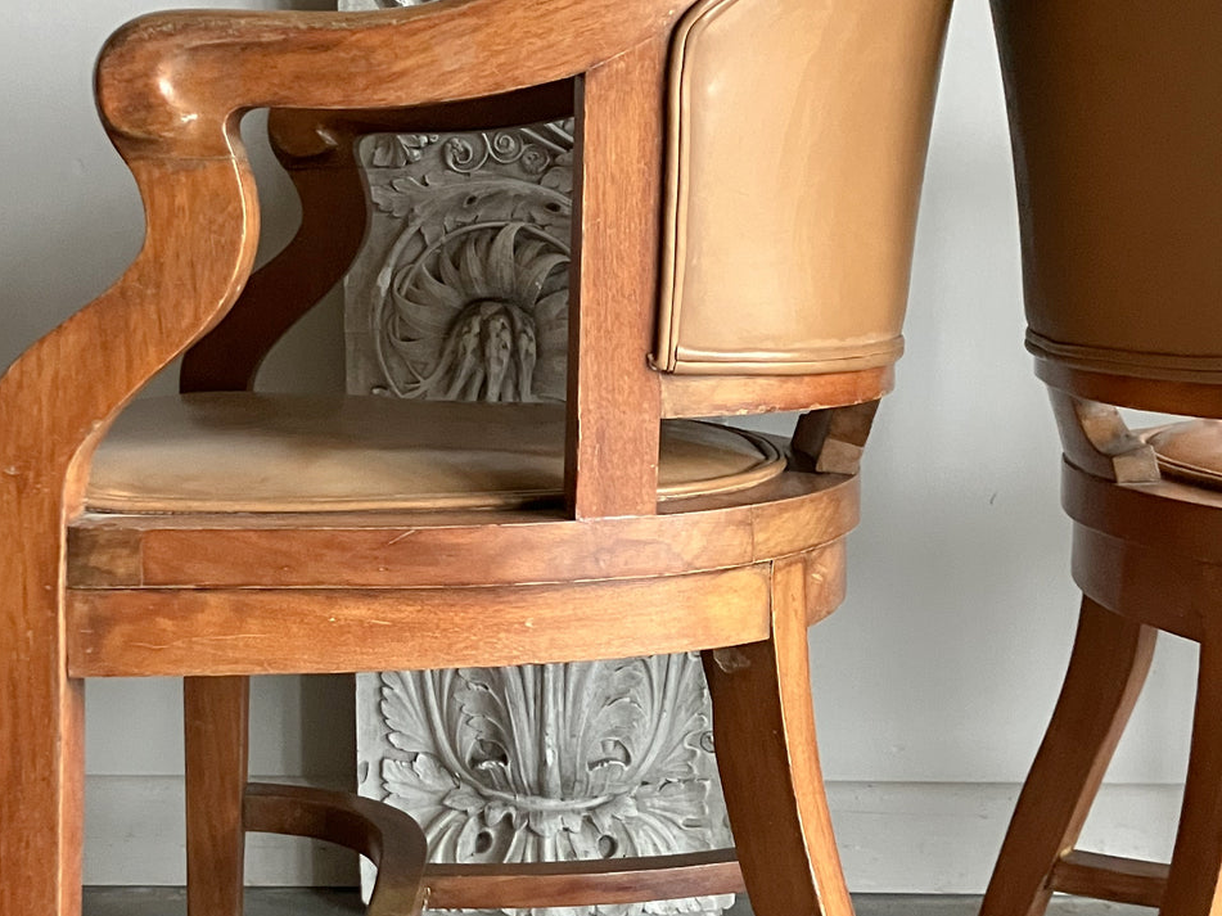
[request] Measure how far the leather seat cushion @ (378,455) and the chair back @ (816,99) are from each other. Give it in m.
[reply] 0.31 m
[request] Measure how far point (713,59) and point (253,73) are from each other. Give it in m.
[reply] 0.24 m
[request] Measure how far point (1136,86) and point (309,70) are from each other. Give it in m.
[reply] 0.46 m
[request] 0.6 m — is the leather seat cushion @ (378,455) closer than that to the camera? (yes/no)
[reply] No
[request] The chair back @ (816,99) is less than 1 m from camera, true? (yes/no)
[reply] No
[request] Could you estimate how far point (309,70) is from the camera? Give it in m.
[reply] 1.34 m
